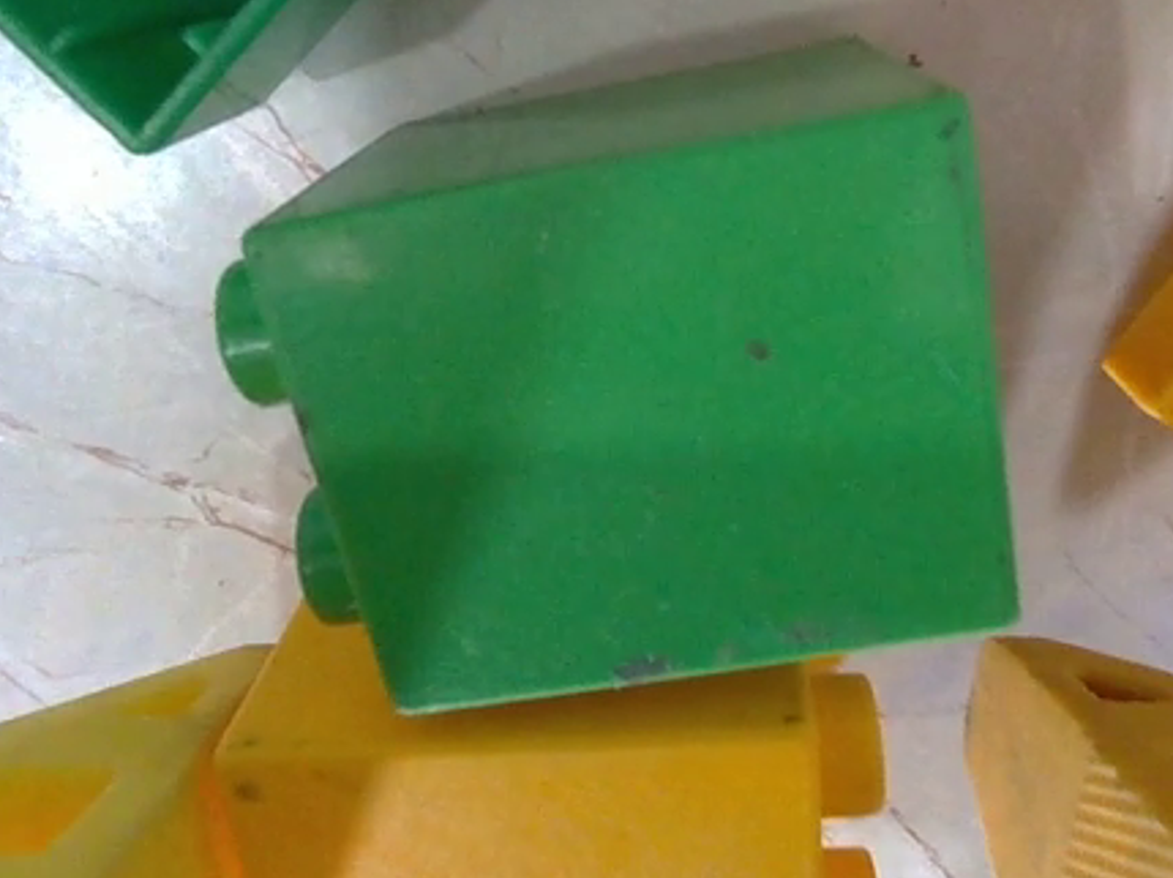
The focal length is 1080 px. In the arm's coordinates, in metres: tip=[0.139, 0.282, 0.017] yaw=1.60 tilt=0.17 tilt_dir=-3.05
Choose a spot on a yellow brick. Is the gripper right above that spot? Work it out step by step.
Yellow brick: pixel (497, 843)
Where the gripper would land: (640, 647)
Gap right in the picture ≈ -0.009 m
Gap up in the picture ≈ 0.010 m (measured in the arm's xy plane; from this camera angle, the point appears below the landing spot)
Picture right, in the arm's axes = (cos(yaw), sin(yaw)) = (cos(1.60), sin(1.60)) = (-0.029, 1.000)
Picture up, in the arm's axes = (-sin(yaw), cos(yaw)) = (-1.000, -0.029)
Move = gap right · picture right + gap up · picture up = -0.009 · (-0.029, 1.000) + 0.010 · (-1.000, -0.029) = (-0.010, -0.009) m
Target = tip + move = (0.139, 0.282) + (-0.010, -0.009) = (0.129, 0.273) m
Distance to move = √((-0.010)² + (-0.009)²) = 0.013 m
Lined up (within 0.02 m)? 0.013 < 0.02, so yes
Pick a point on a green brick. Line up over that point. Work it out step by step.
Green brick: pixel (636, 364)
Where the gripper would land: (640, 647)
Gap right in the picture ≈ 0.000 m
Gap up in the picture ≈ 0.041 m
Picture right, in the arm's axes = (cos(yaw), sin(yaw)) = (cos(1.60), sin(1.60)) = (-0.029, 1.000)
Picture up, in the arm's axes = (-sin(yaw), cos(yaw)) = (-1.000, -0.029)
Move = gap right · picture right + gap up · picture up = 0.000 · (-0.029, 1.000) + 0.041 · (-1.000, -0.029) = (-0.041, -0.001) m
Target = tip + move = (0.139, 0.282) + (-0.041, -0.001) = (0.098, 0.281) m
Distance to move = √((-0.041)² + (-0.001)²) = 0.041 m
Lined up before moving (within 0.02 m)? 0.041 ≥ 0.02, so no
